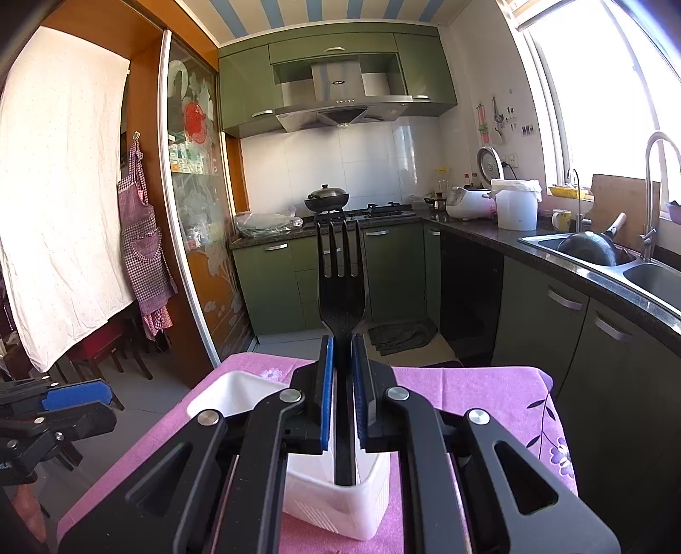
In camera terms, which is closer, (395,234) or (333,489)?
(333,489)

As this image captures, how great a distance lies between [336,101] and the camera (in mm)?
1449

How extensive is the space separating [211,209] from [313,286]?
0.84 meters

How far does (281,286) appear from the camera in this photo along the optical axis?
1.75 metres

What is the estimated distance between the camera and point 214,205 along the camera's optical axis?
1.50 meters

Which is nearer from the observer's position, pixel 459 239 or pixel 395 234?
pixel 459 239

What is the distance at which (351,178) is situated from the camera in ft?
6.69

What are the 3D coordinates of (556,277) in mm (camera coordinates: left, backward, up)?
(-576, -514, 10)

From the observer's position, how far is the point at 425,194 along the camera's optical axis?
6.814ft

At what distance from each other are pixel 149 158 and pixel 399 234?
1.54 meters

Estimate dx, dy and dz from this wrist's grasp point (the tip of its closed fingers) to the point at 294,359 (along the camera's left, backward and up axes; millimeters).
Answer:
(83, -349, -112)

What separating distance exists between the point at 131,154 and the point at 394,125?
195.0 cm

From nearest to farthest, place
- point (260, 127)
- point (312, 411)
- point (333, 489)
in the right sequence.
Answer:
1. point (312, 411)
2. point (333, 489)
3. point (260, 127)

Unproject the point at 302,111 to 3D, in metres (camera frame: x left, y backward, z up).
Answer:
(0.234, -1.475, 1.129)

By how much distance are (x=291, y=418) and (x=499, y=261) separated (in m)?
0.95

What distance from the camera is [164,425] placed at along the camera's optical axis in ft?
1.02

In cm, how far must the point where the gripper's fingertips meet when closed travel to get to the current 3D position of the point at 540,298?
75.6

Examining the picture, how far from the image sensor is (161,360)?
176.1 cm

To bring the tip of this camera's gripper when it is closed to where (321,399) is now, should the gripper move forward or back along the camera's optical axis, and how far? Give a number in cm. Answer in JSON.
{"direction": "back", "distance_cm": 5.1}

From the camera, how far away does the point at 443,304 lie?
1.48 metres

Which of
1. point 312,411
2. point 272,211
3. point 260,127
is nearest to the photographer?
point 312,411

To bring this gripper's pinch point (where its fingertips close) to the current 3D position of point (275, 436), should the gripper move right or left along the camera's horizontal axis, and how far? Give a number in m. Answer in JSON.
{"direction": "left", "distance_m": 0.018}

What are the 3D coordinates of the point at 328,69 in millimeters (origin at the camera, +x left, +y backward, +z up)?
(69, -1482, 1575)

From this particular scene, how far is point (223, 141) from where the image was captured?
63.38 inches

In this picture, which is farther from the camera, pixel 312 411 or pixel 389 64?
pixel 389 64

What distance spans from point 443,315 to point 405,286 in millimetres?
368

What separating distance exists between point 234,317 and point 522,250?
5.293ft
